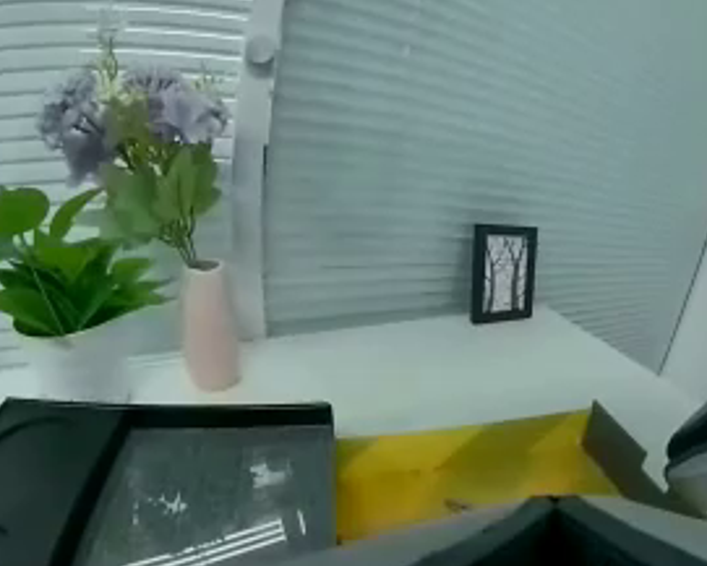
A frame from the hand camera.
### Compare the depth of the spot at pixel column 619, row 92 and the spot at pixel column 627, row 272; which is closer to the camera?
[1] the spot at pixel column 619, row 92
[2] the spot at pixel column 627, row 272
1

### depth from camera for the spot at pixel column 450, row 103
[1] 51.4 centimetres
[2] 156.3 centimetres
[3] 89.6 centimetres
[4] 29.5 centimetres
1

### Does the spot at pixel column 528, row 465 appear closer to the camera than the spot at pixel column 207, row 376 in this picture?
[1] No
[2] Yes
2

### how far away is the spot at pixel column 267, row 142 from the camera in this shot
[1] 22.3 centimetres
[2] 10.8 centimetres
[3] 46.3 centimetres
3

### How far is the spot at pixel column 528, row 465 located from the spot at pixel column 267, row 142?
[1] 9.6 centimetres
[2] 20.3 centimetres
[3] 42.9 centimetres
3

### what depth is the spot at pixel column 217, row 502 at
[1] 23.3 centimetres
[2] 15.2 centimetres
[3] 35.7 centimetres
1

